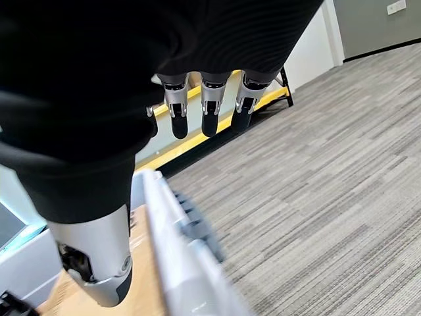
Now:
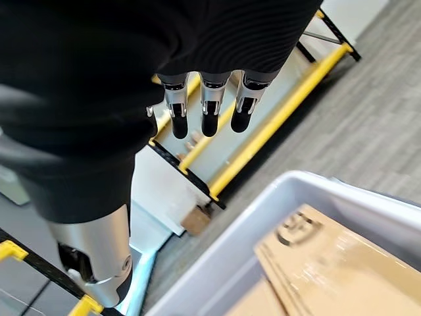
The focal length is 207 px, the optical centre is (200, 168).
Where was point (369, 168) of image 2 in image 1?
[263, 190]
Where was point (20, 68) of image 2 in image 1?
on the gripper
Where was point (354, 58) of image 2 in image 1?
[288, 103]
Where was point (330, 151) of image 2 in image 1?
[243, 169]
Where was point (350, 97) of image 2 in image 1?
[274, 131]
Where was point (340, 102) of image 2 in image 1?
[265, 133]
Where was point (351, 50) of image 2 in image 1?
[288, 94]
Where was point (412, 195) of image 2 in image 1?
[283, 218]
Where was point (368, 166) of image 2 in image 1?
[263, 189]
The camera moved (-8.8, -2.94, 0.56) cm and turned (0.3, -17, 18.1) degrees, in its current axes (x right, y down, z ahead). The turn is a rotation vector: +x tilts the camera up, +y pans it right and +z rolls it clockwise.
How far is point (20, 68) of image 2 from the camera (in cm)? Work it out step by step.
In image 1: it moves with the camera, so can't triangulate
Estimated depth ≈ 3.9 cm
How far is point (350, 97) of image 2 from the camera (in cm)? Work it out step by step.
In image 1: (274, 131)
Lens distortion: small
Without the rotation = (274, 131) rotated by (-0.3, 17, -18.1) degrees = (334, 91)
Shift in x = 334 − 350 = -16 px
Pixels from centre = 334 − 200 = 134 px
Depth = (focal length × move right − pixels from centre × move ahead) ÷ shift = (207 × (-8.8) − 134 × 0.56) ÷ (-16) = (-1821.6 − 75.04) ÷ (-16) = -1896.64 ÷ (-16) = 118.5 cm
